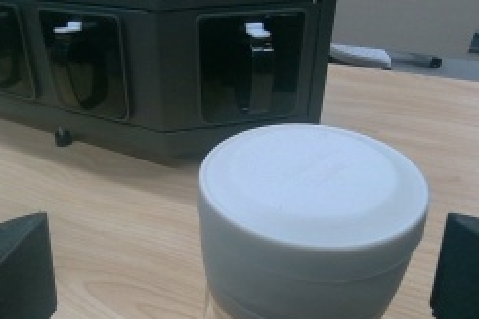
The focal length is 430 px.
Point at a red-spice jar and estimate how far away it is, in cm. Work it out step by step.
Pixel: (313, 194)
Edge pixels: (208, 279), (399, 279)
Apparent size = 399 − 208 = 191 px
Physical size ≈ 5.1 cm
Depth = focal length × physical size / apparent size = 430 × 5.1 / 191 = 11.5 cm
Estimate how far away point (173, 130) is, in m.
0.372
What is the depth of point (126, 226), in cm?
32.6
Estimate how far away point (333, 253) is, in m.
0.096
